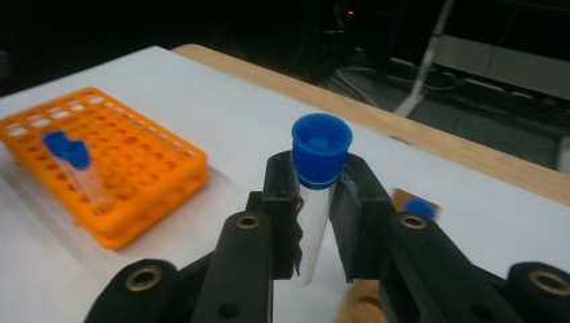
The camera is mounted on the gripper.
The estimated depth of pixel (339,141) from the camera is 7.4 cm.
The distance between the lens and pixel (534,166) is 41.3 cm.
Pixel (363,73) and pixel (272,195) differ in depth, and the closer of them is pixel (272,195).
